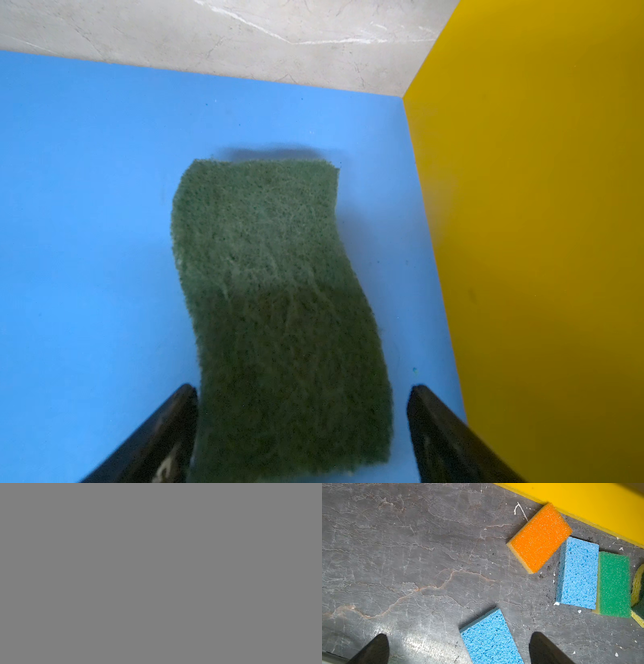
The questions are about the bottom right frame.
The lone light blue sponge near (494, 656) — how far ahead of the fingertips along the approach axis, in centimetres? 10.3 centimetres.
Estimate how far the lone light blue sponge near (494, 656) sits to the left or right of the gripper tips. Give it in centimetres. Right 5.8 centimetres.
